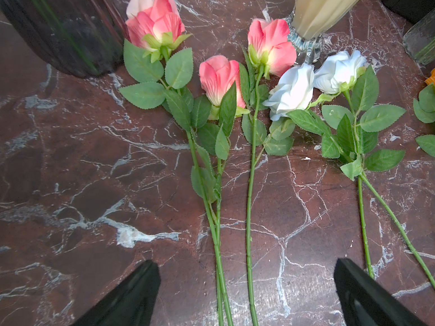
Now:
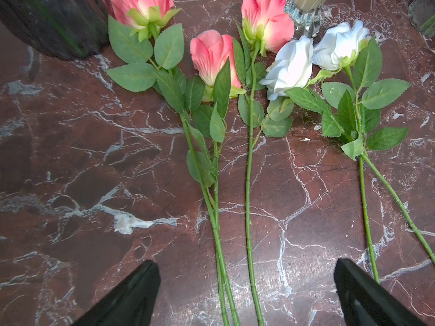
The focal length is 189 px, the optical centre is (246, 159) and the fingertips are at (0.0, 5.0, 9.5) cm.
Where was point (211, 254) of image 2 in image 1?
[211, 270]
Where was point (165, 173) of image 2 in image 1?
[170, 187]
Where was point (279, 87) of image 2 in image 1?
[281, 108]
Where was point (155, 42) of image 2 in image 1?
[166, 64]
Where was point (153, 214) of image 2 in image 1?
[155, 227]
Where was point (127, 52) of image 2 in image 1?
[139, 72]
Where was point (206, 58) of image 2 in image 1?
[213, 80]
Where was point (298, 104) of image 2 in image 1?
[299, 125]
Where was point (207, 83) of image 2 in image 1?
[214, 103]
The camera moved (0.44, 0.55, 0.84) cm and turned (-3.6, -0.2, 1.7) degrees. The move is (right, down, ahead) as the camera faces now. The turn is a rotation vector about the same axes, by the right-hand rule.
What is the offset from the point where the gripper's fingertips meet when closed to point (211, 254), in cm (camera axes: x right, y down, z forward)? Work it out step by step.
Same point in image 1: (211, 270)
Lens distortion: small
Without the rotation = (211, 270) rotated by (3.6, 0.2, -1.7) degrees = (216, 255)
Disparity in x = 216 − 211 = 5 px, too small to triangulate
Estimated depth ≈ 22.3 cm
Right of the camera ≈ -4.1 cm
Down from the camera ≈ 10.4 cm
Offset = (right, down, depth) − fingertips = (-4.1, 10.4, 22.3) − (0.0, 5.0, 9.5) = (-4.1, 5.4, 12.8) cm
Would closing now pinch that exact spot? no
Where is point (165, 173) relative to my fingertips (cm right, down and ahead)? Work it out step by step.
Same point in image 1: (170, 187)
Lens distortion: small
Without the rotation = (170, 187) rotated by (3.6, 0.2, -1.7) degrees = (172, 177)
Disparity in x = 172 − 165 = 7 px, too small to triangulate
Estimated depth ≈ 22.8 cm
Right of the camera ≈ -9.8 cm
Down from the camera ≈ 1.5 cm
Offset = (right, down, depth) − fingertips = (-9.8, 1.5, 22.8) − (0.0, 5.0, 9.5) = (-9.8, -3.5, 13.3) cm
Would closing now pinch that exact spot? no
